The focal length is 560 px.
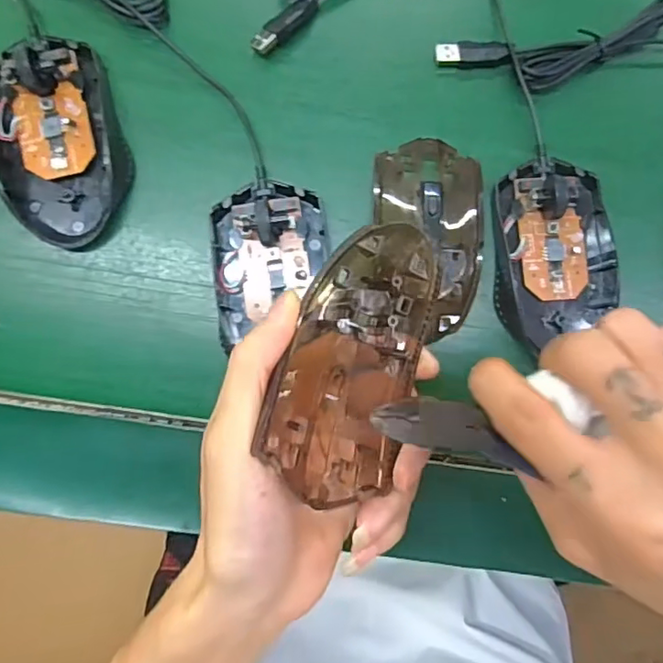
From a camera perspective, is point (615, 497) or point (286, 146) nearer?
point (615, 497)

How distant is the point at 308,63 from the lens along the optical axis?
31.4 centimetres

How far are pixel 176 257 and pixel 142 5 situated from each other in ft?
0.47

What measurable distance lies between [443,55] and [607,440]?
0.764 feet

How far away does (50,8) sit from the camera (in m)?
0.32

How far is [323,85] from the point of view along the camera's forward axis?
312 millimetres

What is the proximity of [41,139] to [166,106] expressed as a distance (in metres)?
0.07

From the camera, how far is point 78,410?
318 millimetres

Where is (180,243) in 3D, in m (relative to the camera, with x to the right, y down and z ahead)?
(-0.080, -0.051, 0.313)

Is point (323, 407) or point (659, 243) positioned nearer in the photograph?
point (323, 407)

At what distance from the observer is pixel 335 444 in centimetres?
23.8

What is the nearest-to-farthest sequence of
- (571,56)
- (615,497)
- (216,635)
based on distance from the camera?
(615,497) < (216,635) < (571,56)

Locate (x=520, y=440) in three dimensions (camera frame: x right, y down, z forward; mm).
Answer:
(66, 36, 194)

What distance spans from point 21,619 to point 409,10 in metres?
0.63

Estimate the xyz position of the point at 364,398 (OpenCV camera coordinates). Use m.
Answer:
(0.016, 0.026, 0.248)

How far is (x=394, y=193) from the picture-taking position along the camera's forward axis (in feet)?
0.97

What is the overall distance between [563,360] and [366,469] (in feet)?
0.29

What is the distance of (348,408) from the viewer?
0.24 meters

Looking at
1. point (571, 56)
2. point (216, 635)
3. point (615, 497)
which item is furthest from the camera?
point (571, 56)

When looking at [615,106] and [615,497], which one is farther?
[615,106]

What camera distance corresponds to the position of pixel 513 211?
1.000ft

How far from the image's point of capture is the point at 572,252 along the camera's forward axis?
0.981 feet

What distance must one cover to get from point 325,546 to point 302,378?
0.238 feet
